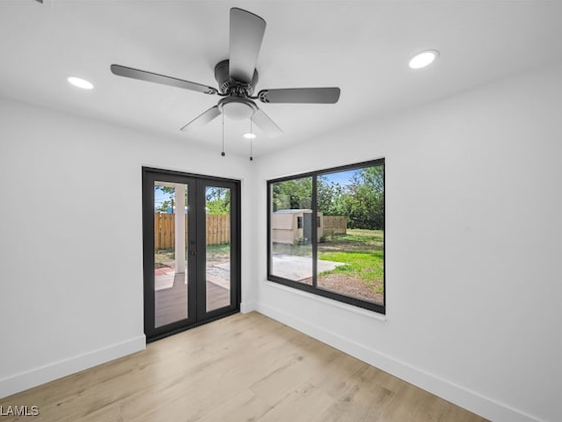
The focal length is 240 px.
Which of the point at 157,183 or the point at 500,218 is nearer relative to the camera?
the point at 500,218

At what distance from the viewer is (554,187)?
1.53m

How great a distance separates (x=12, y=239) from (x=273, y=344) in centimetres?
266

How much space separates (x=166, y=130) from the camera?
2.84m

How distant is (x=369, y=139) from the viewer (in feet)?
8.30

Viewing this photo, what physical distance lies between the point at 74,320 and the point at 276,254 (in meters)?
2.42

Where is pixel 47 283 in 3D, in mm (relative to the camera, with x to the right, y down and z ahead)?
(-2129, 660, 2310)

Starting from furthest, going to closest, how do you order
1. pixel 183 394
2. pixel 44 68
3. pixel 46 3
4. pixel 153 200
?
pixel 153 200, pixel 183 394, pixel 44 68, pixel 46 3

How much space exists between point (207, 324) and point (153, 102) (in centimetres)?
282

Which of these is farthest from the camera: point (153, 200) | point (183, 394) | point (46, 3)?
point (153, 200)

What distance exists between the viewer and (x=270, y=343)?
2.88m

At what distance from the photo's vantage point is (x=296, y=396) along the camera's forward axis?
2.04 meters

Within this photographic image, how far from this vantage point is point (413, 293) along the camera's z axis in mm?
2195

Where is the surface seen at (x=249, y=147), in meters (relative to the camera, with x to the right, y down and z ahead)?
(-0.44, -0.89, 3.49)

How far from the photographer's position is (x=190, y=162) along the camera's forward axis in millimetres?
3268

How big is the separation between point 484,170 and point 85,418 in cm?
351

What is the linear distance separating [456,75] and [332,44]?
98cm

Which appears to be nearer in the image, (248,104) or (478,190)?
(248,104)

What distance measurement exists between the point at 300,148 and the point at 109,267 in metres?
2.59

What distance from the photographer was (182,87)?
1.44 m

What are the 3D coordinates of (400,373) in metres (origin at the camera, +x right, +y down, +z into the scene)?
(1.11, 1.51, 2.23)

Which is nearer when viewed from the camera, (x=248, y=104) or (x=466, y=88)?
(x=248, y=104)

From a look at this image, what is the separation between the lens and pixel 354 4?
1165 millimetres
